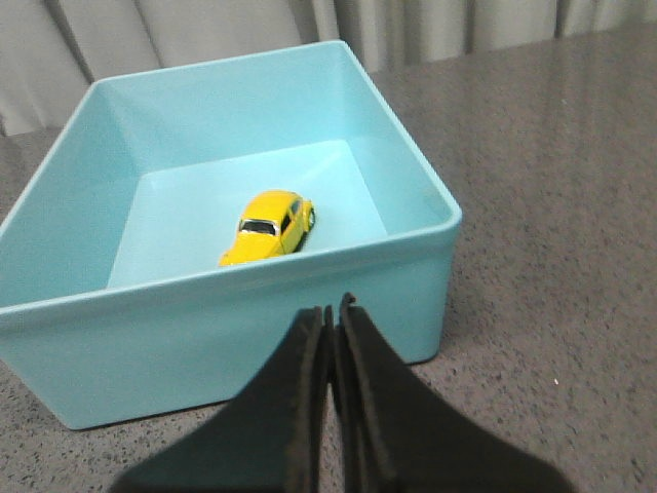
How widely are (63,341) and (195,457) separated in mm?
207

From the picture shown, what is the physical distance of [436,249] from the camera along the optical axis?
238 mm

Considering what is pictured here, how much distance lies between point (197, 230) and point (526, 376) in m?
0.277

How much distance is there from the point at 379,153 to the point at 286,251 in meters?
0.102

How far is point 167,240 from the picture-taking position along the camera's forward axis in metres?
0.421

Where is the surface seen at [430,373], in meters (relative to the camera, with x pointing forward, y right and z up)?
(0.289, 0.058, -0.086)

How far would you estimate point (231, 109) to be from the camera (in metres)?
0.494

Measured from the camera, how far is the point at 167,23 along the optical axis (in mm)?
627

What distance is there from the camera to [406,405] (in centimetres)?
7.5

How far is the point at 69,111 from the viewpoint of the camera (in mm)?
646

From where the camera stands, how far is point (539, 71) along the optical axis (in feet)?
2.051

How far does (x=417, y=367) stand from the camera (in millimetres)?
294

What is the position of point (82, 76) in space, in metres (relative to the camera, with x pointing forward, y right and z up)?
(0.625, -0.303, 0.181)

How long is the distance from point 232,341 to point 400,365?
0.591ft

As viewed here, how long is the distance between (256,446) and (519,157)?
453 mm

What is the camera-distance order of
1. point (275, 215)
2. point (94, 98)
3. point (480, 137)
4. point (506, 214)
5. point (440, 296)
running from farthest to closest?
point (480, 137) > point (94, 98) > point (506, 214) > point (275, 215) > point (440, 296)

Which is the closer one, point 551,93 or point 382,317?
point 382,317

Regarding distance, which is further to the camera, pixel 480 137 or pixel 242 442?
pixel 480 137

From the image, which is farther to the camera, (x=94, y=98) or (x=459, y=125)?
(x=459, y=125)

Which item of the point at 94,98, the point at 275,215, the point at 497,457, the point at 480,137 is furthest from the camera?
the point at 480,137

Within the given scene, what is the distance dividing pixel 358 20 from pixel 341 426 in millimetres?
657

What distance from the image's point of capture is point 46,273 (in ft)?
0.997

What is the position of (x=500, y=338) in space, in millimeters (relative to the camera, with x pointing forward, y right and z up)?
(303, 102, -69)
